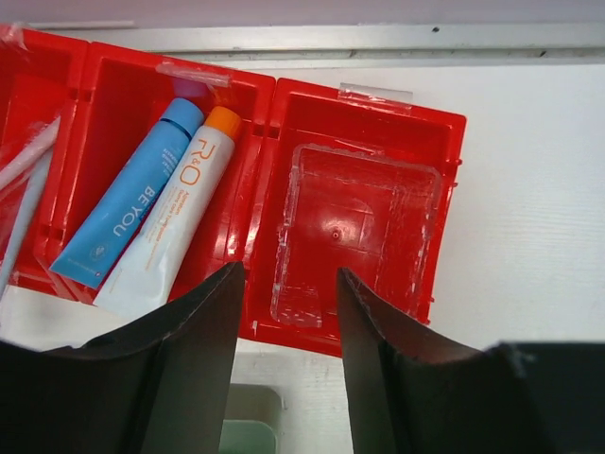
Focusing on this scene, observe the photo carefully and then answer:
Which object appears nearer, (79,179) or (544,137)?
(79,179)

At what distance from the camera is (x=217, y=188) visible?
30.7 centimetres

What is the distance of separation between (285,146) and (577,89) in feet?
0.82

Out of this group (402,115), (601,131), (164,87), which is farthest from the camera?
(601,131)

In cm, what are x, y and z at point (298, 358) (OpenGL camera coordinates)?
(-0.2, -10.7, -31.0)

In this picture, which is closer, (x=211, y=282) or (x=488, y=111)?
(x=211, y=282)

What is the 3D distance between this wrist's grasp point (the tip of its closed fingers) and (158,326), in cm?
7.1

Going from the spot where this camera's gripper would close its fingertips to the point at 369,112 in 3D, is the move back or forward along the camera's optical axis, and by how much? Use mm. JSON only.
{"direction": "forward", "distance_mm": 87}

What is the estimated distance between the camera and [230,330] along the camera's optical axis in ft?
0.41

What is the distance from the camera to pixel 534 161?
0.30m

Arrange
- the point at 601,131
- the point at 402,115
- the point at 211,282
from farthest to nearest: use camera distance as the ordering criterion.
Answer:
the point at 601,131, the point at 402,115, the point at 211,282

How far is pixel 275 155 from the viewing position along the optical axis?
0.23 metres

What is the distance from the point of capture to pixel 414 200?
245mm

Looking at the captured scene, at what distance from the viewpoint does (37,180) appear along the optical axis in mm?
284

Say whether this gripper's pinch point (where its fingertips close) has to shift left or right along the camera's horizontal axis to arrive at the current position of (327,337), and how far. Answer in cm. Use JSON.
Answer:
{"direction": "right", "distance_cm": 2.2}

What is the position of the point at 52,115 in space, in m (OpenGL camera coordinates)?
(-0.200, 0.093, -0.297)

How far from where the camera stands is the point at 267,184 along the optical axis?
9.02 inches

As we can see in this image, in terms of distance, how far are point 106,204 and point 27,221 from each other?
0.08 metres

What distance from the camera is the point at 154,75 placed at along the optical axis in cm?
24.1

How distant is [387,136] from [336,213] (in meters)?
0.07

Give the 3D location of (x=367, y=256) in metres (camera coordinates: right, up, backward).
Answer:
(0.055, -0.021, -0.305)

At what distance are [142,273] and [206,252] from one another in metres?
0.06

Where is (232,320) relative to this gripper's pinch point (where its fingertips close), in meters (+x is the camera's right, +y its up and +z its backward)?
(-0.019, -0.014, 0.021)

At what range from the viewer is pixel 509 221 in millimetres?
304

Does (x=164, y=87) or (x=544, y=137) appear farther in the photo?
(x=544, y=137)

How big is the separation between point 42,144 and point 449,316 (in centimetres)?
35.2
